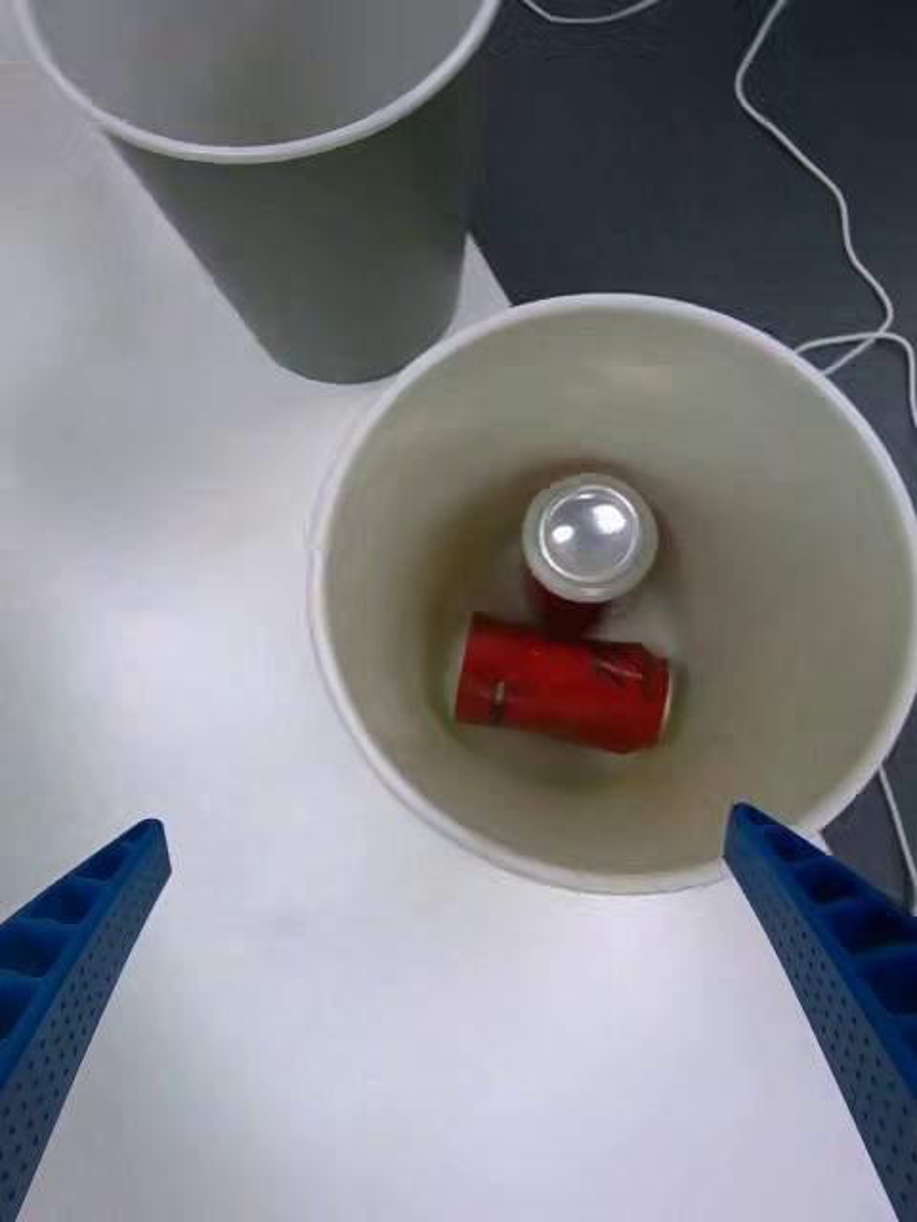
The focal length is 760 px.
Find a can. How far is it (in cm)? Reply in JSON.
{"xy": [616, 697], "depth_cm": 41.4}
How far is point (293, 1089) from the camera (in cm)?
44.7
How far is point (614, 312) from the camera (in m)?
0.271
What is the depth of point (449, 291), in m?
0.495
